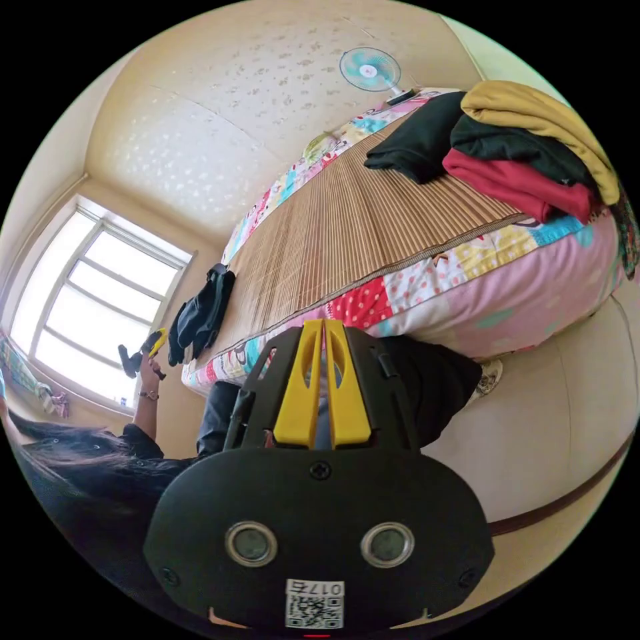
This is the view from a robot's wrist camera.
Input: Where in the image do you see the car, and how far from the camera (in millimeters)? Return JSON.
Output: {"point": null, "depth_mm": null}
Input: Do you have the patchwork quilt in sight? Return JSON.
Output: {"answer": true}
